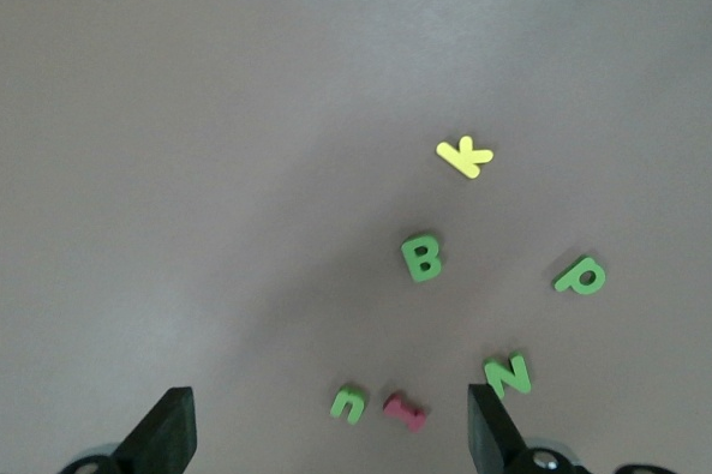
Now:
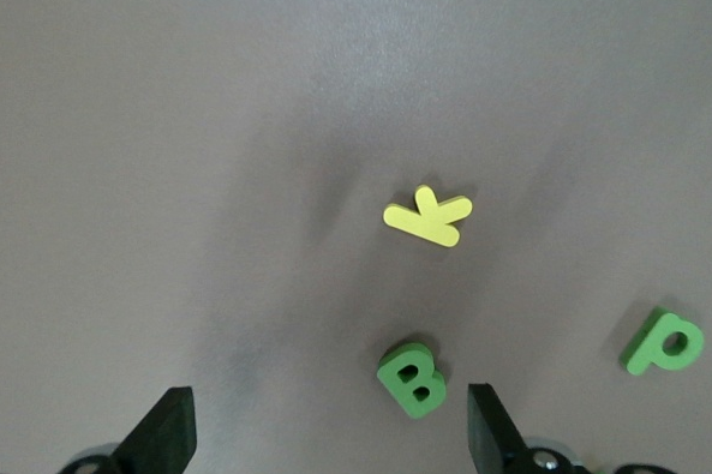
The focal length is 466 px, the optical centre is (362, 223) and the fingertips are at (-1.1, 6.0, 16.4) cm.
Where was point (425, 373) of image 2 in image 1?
[432, 254]
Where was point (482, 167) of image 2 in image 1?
[505, 135]
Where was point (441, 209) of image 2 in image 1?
[473, 153]
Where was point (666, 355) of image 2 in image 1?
[580, 284]
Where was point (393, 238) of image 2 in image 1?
[437, 163]
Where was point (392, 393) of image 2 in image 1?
[407, 262]
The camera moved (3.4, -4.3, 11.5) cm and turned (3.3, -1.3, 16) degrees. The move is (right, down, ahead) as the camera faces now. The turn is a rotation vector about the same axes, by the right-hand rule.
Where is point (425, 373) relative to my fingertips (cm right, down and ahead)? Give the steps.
Same point in image 1: (432, 254)
Lens distortion: small
Corrected for the turn = (432, 254) rotated by (-3.3, 1.3, -16) degrees = (453, 259)
Parallax in y = 259 - 373 = -114 px
Pixels from centre = 259 - 223 = 36 px
Depth = (focal length × move down - pixels from centre × move ahead) / parallax = (466 × (-4.3) - 36 × 11.5) / (-114) = (-2003.8 - 414) / (-114) = -2417.8 / (-114) = 21.2 cm
Right of the camera = (x - centre x) × depth / focal length = (425 - 362) × 21.2 / 466 = 2.9 cm
Down from the camera = (y - centre y) × depth / focal length = (373 - 223) × 21.2 / 466 = 6.8 cm
Offset = (right, down, depth) - fingertips = (2.9, 6.8, 21.2) - (-1.1, 6.0, 16.4) = (4.0, 0.8, 4.8) cm
Would closing now pinch that exact spot? no
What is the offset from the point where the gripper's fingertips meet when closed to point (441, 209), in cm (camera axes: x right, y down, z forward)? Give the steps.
Same point in image 1: (473, 153)
Lens distortion: small
Corrected for the turn = (473, 153) rotated by (-3.3, 1.3, -16) degrees = (463, 150)
Parallax in y = 150 - 209 = -59 px
Pixels from centre = 150 - 223 = -73 px
Depth = (focal length × move down - pixels from centre × move ahead) / parallax = (466 × (-4.3) - (-73) × 11.5) / (-59) = (-2003.8 - (-839.5)) / (-59) = -1164.3 / (-59) = 19.7 cm
Right of the camera = (x - centre x) × depth / focal length = (441 - 362) × 19.7 / 466 = 3.3 cm
Down from the camera = (y - centre y) × depth / focal length = (209 - 223) × 19.7 / 466 = -0.6 cm
Offset = (right, down, depth) - fingertips = (3.3, -0.6, 19.7) - (-1.1, 6.0, 16.4) = (4.4, -6.6, 3.3) cm
Would closing now pinch that exact spot? no
